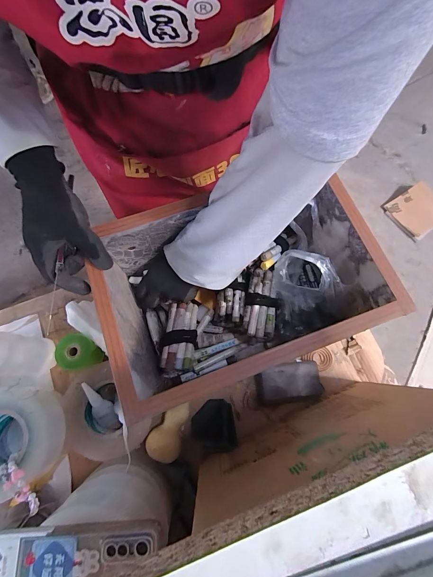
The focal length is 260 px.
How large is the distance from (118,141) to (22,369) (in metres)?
0.372

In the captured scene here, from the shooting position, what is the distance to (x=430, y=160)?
138.4cm

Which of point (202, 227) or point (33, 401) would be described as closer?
point (202, 227)

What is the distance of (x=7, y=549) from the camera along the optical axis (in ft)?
0.830

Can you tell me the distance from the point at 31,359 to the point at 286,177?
1.486 feet

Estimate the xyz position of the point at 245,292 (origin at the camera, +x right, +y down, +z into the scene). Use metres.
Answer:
(0.048, 0.006, 0.447)

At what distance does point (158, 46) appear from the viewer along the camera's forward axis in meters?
0.205

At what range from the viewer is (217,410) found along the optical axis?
44.6cm

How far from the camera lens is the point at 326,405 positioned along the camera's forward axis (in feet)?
1.371

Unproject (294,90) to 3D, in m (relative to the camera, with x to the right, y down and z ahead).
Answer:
(0.055, -0.139, 0.186)

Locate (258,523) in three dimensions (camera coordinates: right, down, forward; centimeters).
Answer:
(1.9, 10.4, 11.7)

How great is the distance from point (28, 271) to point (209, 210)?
3.891 feet

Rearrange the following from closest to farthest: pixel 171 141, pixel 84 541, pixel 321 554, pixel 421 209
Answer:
pixel 321 554 → pixel 84 541 → pixel 171 141 → pixel 421 209

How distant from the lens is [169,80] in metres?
0.300

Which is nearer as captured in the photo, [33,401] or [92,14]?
[92,14]

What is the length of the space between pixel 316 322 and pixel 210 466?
264mm

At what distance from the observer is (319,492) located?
4.84 inches

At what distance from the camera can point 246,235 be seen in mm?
284

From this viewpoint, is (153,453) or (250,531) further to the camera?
(153,453)

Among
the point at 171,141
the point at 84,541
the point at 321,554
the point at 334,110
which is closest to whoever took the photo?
the point at 321,554

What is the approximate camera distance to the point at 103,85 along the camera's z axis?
32.0 centimetres

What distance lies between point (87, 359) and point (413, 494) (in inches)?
17.05

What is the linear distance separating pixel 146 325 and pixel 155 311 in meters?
0.028
